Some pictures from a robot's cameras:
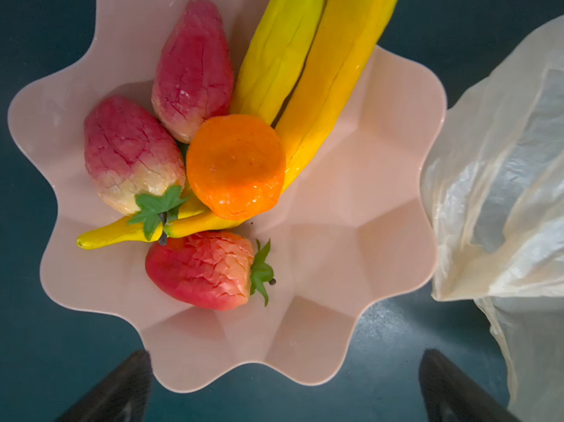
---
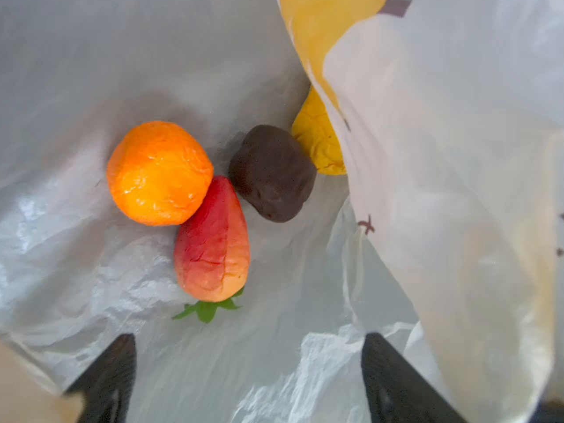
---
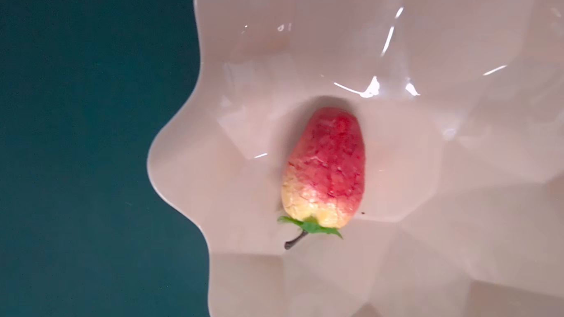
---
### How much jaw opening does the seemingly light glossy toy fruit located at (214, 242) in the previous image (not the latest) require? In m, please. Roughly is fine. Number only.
0.05

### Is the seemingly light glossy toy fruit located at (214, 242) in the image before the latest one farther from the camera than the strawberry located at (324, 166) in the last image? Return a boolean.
True

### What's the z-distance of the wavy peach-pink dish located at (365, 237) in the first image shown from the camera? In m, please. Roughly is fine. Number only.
0.21

